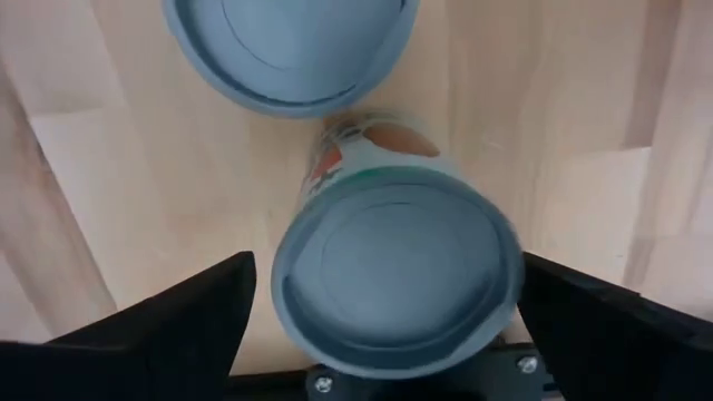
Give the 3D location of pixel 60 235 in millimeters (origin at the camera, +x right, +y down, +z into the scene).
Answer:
(-146, 17, 179)

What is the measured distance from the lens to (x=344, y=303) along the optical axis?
3.75 inches

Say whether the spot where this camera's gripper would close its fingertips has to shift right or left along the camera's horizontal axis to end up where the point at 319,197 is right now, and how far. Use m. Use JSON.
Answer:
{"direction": "left", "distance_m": 0.018}

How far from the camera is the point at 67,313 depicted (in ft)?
0.651

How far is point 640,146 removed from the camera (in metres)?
0.160

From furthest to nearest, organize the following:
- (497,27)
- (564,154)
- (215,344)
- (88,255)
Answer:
1. (88,255)
2. (564,154)
3. (497,27)
4. (215,344)

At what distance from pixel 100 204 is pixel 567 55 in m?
0.218

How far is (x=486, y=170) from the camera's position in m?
0.164

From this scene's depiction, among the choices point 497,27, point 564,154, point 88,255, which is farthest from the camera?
point 88,255

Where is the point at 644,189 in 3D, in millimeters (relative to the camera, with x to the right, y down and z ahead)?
(137, -6, 169)

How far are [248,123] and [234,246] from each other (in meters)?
0.063

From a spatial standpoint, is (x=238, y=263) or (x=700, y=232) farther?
(x=700, y=232)

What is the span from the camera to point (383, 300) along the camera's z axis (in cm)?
9.5

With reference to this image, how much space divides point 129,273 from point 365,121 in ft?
0.482

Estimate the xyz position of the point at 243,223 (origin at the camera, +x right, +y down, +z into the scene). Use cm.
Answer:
(-5.3, 1.0, 17.5)

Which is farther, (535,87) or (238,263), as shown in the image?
(535,87)

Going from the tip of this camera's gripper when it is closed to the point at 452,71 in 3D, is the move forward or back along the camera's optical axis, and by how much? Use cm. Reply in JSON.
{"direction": "forward", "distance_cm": 3.8}

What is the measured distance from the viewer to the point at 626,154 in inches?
6.36

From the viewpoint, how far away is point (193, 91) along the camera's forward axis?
150 mm

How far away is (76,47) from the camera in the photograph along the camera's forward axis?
14.3 cm

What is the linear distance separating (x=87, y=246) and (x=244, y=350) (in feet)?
0.325

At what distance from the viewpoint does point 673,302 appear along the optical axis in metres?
0.195

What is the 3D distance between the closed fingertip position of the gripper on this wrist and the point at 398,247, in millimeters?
21

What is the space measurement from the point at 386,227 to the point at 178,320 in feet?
0.157

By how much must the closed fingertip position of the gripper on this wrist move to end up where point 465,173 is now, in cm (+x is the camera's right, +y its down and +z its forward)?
(4.0, -3.2, 5.5)

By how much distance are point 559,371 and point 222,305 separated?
0.268 feet
